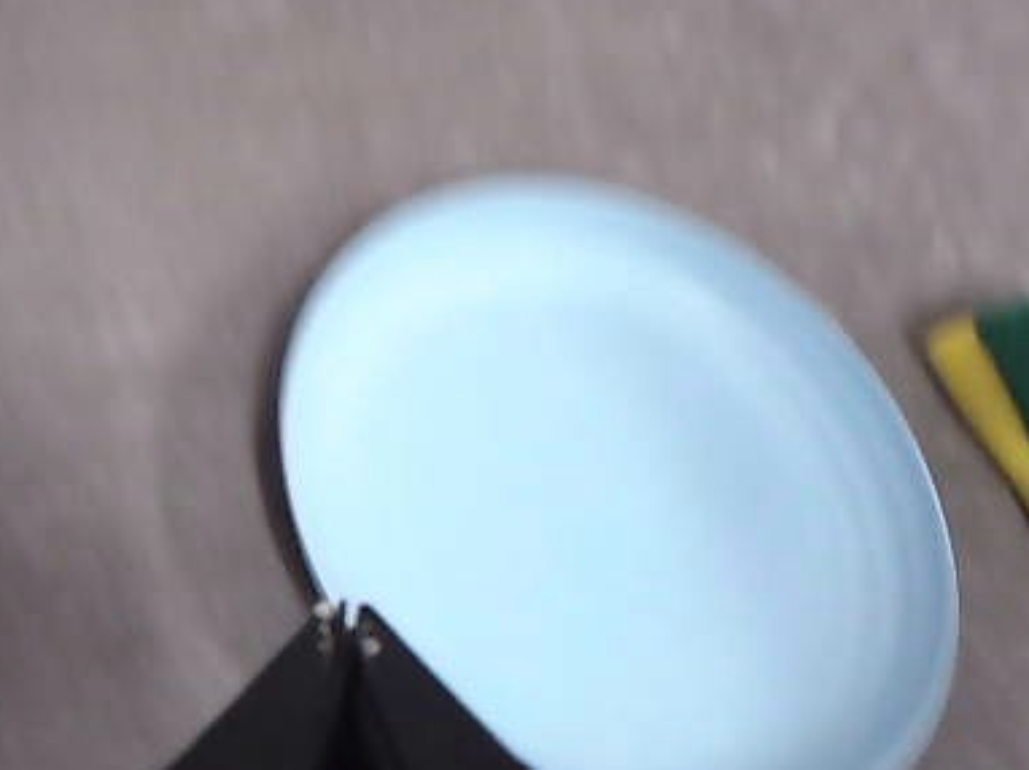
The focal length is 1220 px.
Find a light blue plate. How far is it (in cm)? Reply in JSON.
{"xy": [591, 453], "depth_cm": 36.9}
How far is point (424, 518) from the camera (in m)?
0.340
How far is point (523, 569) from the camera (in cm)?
34.1
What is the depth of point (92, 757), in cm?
28.5
